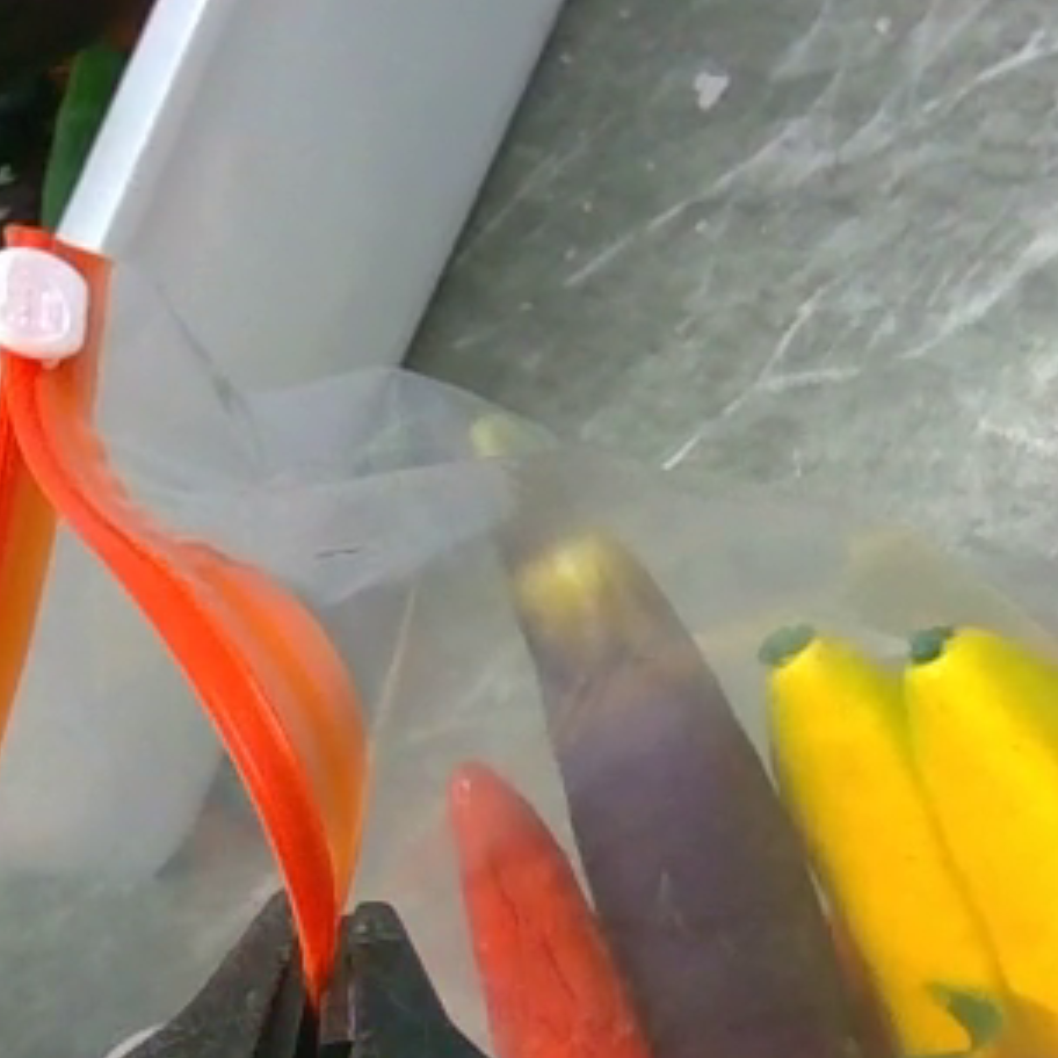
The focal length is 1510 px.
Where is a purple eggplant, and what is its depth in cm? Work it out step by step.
Pixel: (767, 1028)
Edge pixels: (582, 858), (768, 772)
Span in pixels = sqrt((768 - 582)^2 + (858 - 772)^2) = 205 px
Physical span ≈ 3.6 cm
Distance = focal length * physical span / span in pixels = 1510 * 3.6 / 205 = 26.5 cm
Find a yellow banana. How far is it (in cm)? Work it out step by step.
Pixel: (837, 704)
Edge pixels: (814, 862), (929, 821)
Span in pixels = sqrt((929 - 814)^2 + (862 - 821)^2) = 122 px
Physical span ≈ 2.0 cm
Distance = focal length * physical span / span in pixels = 1510 * 2.0 / 122 = 24.8 cm
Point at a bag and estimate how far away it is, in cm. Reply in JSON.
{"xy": [788, 816], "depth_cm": 26.0}
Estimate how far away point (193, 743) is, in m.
0.488
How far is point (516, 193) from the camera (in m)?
0.490
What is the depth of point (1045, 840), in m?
0.239
